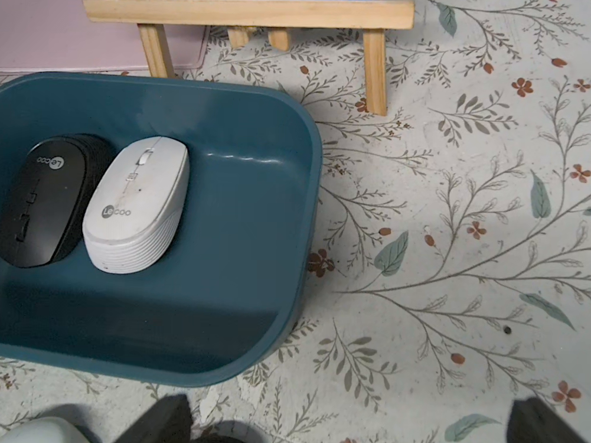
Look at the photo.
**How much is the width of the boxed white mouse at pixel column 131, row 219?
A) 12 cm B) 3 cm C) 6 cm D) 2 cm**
C)

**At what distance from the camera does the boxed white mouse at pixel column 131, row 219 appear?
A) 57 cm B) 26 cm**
B)

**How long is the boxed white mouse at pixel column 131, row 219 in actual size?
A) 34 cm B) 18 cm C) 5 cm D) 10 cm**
D)

